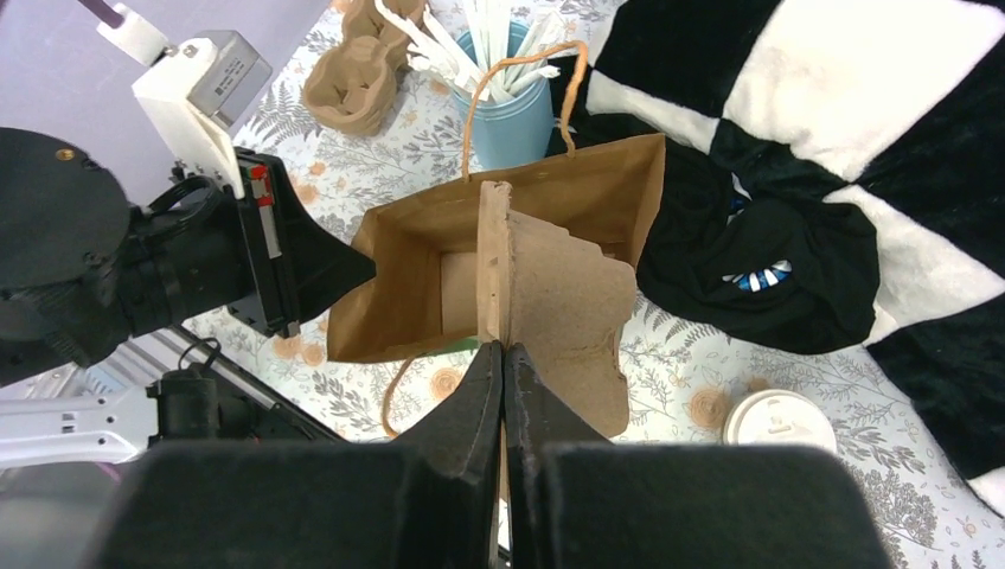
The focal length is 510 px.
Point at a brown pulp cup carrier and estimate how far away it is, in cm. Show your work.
Location: (350, 85)
Opposite edges: (328, 51), (396, 90)
Apparent span = √((396 − 328)² + (90 − 51)²) = 78 px
True span ≈ 10.6 cm
Depth = focal length × true span / apparent span = 510 × 10.6 / 78 = 69.3 cm
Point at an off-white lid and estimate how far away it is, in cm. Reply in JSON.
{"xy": [776, 417], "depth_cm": 43.9}
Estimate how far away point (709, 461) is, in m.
0.033
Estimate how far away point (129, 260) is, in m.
0.223
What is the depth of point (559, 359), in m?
0.174
